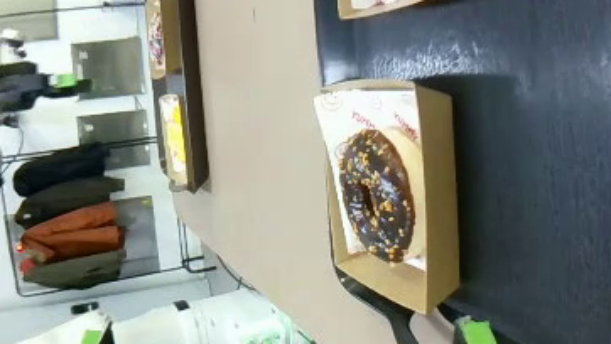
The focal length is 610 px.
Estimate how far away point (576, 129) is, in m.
0.278
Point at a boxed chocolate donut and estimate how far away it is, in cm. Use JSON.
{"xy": [389, 130], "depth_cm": 39.6}
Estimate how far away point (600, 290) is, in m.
0.273
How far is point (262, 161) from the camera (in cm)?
72.5
